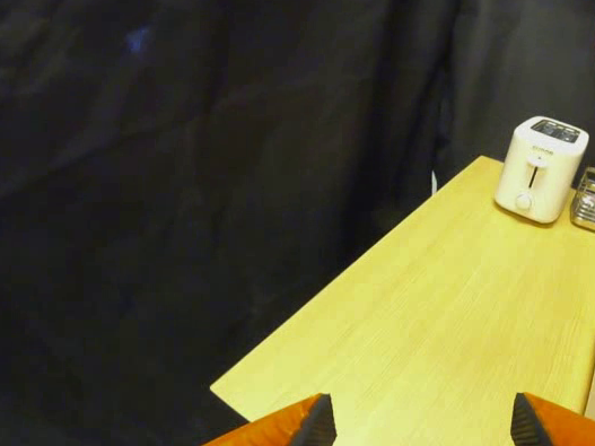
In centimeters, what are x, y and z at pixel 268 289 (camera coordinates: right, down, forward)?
(-5.3, 12.3, 59.7)

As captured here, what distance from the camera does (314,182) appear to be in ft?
1.886

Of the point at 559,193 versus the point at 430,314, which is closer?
the point at 430,314

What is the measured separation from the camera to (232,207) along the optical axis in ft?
1.622

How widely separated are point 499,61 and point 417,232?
50.2 cm

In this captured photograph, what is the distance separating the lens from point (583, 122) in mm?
554

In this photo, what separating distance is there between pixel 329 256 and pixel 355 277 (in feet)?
0.700

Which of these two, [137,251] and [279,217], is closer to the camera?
[137,251]

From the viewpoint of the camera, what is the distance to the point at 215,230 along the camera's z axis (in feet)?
1.612

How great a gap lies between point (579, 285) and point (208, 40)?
24.21 inches

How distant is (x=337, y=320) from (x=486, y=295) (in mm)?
194

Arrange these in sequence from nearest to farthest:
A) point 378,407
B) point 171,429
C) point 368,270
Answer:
1. point 378,407
2. point 368,270
3. point 171,429

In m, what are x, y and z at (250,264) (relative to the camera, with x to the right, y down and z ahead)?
(-0.075, 0.070, 0.554)

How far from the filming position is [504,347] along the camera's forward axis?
32.9 centimetres

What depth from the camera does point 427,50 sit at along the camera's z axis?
632mm

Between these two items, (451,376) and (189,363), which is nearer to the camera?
(451,376)

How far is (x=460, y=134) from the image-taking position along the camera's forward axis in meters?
0.766

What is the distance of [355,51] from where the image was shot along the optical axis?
509 mm

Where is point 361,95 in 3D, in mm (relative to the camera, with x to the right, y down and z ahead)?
(92, -240, 560)

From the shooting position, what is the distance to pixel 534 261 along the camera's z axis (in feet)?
1.444

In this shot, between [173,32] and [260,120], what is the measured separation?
187 millimetres

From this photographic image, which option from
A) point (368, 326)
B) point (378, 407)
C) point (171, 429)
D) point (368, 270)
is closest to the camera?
point (378, 407)

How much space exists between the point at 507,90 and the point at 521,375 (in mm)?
673
